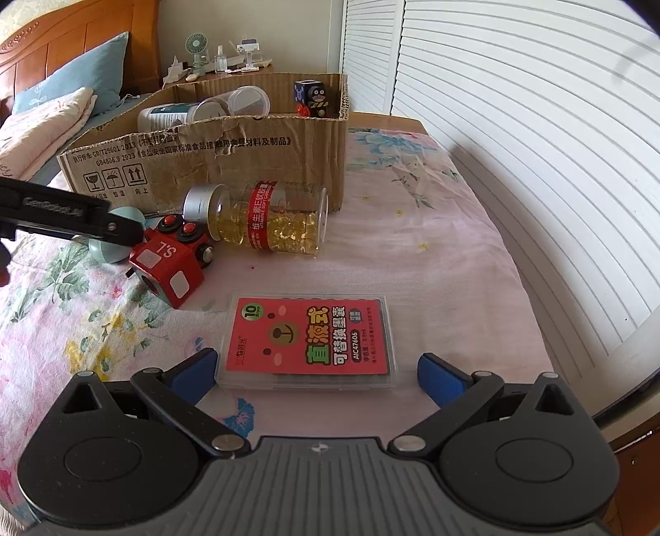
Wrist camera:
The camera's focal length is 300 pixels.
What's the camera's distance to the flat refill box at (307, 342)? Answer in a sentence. In camera coordinates, the flat refill box at (307, 342) has a depth of 150 mm.
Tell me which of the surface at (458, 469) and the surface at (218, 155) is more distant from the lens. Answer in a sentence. Between the surface at (458, 469) and the surface at (218, 155), the object deeper in the scene is the surface at (218, 155).
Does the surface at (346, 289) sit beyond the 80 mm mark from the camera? yes
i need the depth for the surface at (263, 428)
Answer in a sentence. The z-distance from the camera to the surface at (263, 428) is 129 mm.
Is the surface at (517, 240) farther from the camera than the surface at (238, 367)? yes
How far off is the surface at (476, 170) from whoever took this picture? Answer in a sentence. From the lens, the surface at (476, 170) is about 437 mm away.
